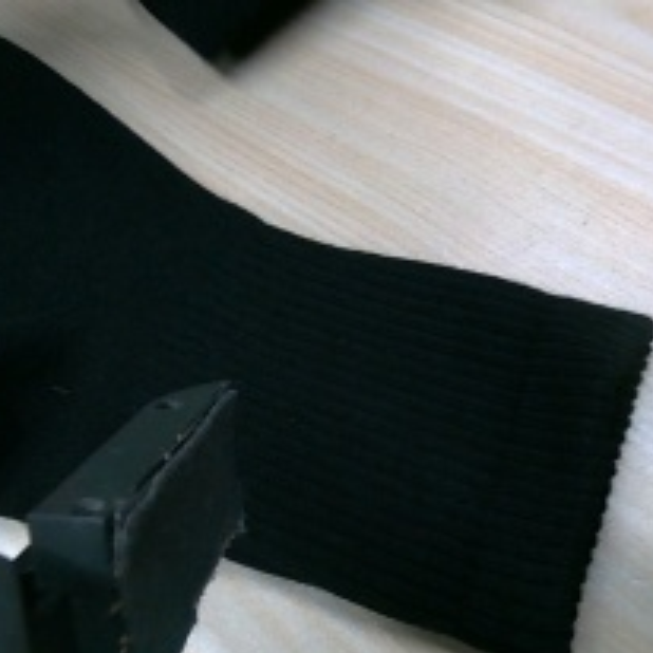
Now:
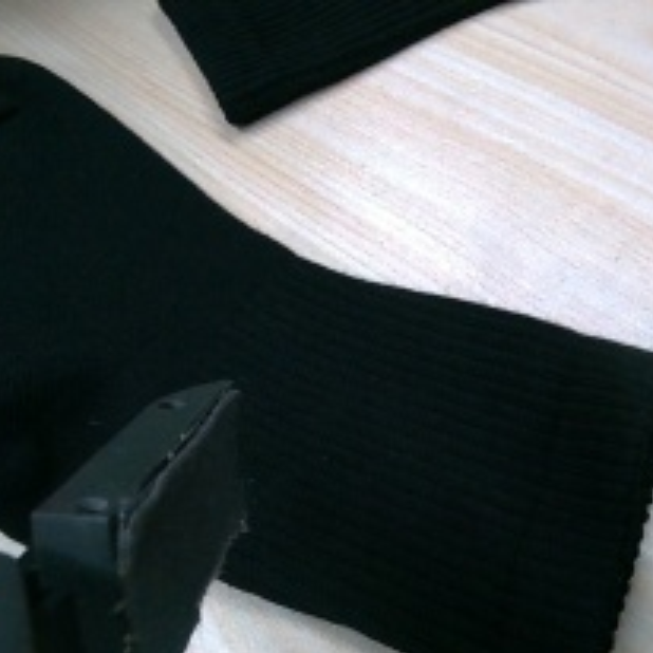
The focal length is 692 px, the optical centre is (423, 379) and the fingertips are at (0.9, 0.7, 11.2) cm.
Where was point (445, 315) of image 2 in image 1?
[413, 278]
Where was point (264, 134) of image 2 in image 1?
[231, 106]
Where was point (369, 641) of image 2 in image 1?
[337, 600]
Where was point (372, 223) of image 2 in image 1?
[341, 191]
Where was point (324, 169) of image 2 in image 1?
[293, 139]
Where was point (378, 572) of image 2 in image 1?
[346, 530]
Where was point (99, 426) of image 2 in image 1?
[64, 393]
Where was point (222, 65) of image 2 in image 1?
[191, 14]
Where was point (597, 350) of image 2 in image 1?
[565, 309]
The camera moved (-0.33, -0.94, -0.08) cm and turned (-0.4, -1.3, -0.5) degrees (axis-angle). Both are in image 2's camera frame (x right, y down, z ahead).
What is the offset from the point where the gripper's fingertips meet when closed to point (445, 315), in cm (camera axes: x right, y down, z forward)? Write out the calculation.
Same point in image 1: (413, 278)
Lens distortion: small
Without the rotation = (413, 278) rotated by (0.4, 1.3, 0.5) degrees = (430, 273)
Parallax in y = 273 − 315 = -42 px
Pixels from centre = 273 − 379 = -106 px
Depth = (focal length × move down − pixels from centre × move ahead) / parallax = (692 × (-0.94) − (-106) × (-0.08)) / (-42) = (-650.48 − 8.48) / (-42) = -658.96 / (-42) = 15.7 cm
Right of the camera = (x − centre x) × depth / focal length = (445 − 423) × 15.7 / 692 = 0.5 cm
Down from the camera = (y − centre y) × depth / focal length = (315 − 379) × 15.7 / 692 = -1.5 cm
From the fingertips = (right, down, depth) − fingertips = (0.5, -1.5, 15.7) − (0.9, 0.7, 11.2) = (-0.4, -2.2, 4.5) cm
Between the fingers? no
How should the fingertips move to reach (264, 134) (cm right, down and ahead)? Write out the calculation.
Same point in image 1: (231, 106)
Lens distortion: small
Without the rotation = (231, 106) rotated by (0.4, 1.3, 0.5) degrees = (250, 100)
Parallax in y = 100 − 134 = -34 px
Pixels from centre = 100 − 379 = -279 px
Depth = (focal length × move down − pixels from centre × move ahead) / parallax = (692 × (-0.94) − (-279) × (-0.08)) / (-34) = (-650.48 − 22.32) / (-34) = -672.8 / (-34) = 19.8 cm
Right of the camera = (x − centre x) × depth / focal length = (264 − 423) × 19.8 / 692 = -4.5 cm
Down from the camera = (y − centre y) × depth / focal length = (134 − 379) × 19.8 / 692 = -7.0 cm
From the fingertips = (right, down, depth) − fingertips = (-4.5, -7.0, 19.8) − (0.9, 0.7, 11.2) = (-5.4, -7.7, 8.6) cm
Between the fingers? no
